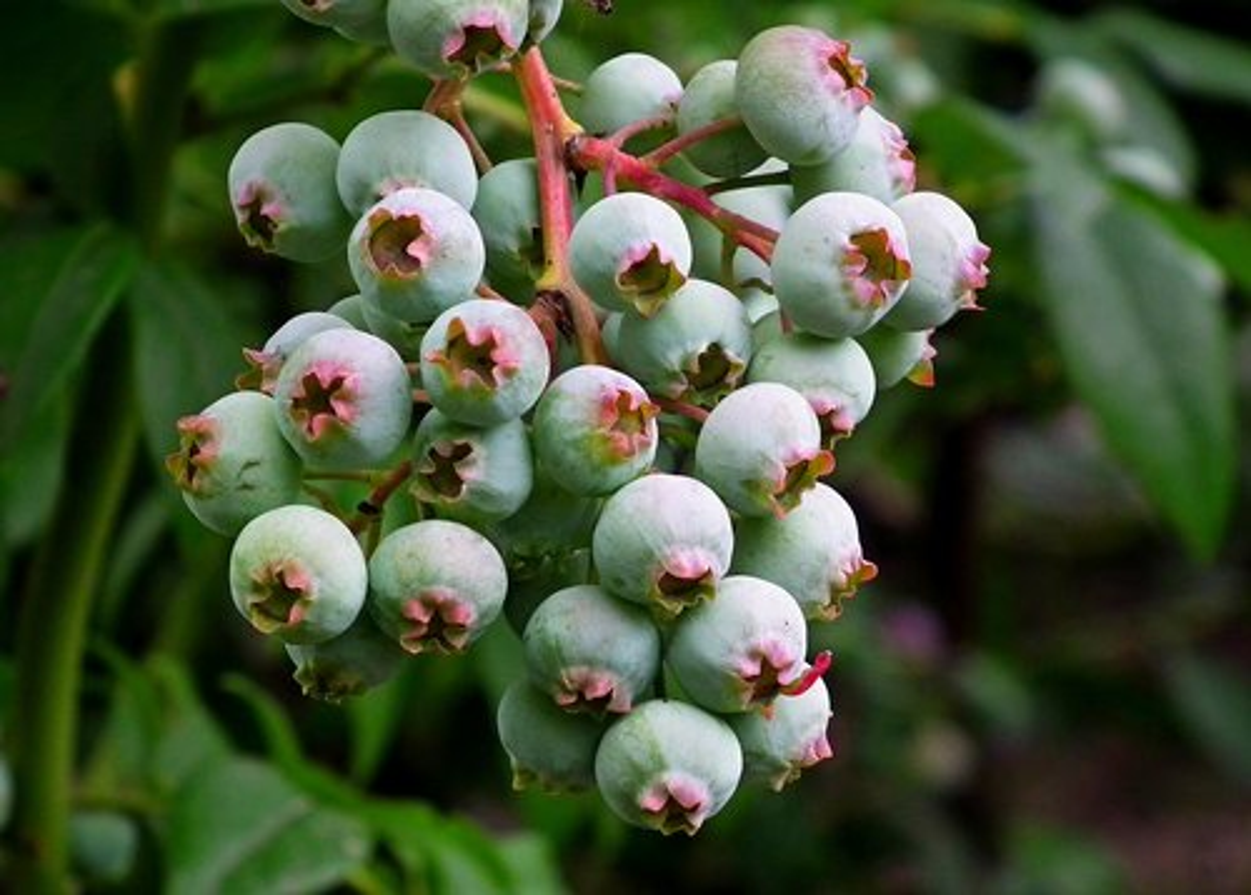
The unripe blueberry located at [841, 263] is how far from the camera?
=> 235 millimetres
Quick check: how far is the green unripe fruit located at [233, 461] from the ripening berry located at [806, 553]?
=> 45 millimetres
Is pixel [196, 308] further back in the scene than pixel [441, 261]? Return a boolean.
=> true
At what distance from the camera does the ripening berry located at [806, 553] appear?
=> 238 millimetres
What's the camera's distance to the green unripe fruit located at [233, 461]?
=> 235 millimetres
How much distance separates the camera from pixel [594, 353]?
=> 240 millimetres
